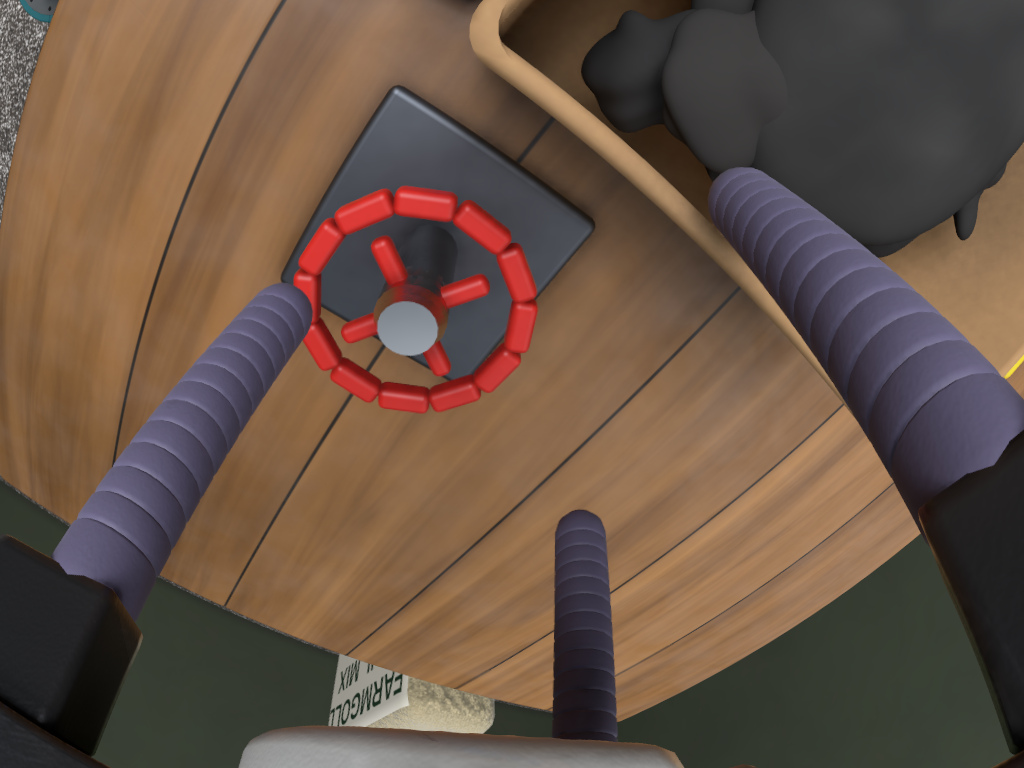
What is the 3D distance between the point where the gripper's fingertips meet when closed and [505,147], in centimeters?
14.0

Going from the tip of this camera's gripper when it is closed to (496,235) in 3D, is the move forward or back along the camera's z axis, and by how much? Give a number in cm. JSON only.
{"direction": "forward", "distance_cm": 3.8}

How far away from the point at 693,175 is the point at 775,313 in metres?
0.134

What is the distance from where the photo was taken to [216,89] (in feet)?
0.670

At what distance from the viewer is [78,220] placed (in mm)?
231

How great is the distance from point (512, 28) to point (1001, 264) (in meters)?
0.241

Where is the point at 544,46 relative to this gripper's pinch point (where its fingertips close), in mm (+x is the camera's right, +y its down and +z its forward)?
(9, -141, 59)

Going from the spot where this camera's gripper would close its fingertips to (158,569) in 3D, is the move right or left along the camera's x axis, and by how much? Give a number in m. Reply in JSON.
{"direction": "left", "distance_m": 0.062}

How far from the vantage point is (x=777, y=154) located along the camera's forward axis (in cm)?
14.5

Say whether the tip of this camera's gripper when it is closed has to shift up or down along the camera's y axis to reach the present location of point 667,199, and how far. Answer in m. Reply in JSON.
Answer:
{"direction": "up", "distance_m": 0.035}

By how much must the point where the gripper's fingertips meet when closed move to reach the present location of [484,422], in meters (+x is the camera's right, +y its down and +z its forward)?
(-0.022, 0.031, 0.184)

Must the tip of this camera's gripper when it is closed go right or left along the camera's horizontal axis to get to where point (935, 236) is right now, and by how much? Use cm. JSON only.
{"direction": "right", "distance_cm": 20.6}

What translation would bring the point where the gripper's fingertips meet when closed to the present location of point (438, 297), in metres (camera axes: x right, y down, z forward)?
(-0.032, -0.024, 0.047)

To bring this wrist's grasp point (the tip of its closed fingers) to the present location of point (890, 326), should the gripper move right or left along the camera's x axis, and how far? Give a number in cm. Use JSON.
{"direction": "right", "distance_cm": 3.6}

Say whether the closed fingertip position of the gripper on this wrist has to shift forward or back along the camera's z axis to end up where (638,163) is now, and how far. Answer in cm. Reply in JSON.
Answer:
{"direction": "back", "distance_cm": 3.2}

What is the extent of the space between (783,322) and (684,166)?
5.27 inches

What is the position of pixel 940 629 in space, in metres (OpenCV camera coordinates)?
(1.500, 0.860, 1.287)

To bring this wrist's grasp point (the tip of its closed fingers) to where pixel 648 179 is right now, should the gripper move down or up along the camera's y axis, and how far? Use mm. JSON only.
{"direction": "up", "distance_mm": 39}

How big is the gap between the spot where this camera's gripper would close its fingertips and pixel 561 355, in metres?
0.161

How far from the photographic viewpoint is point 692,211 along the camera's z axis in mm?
115
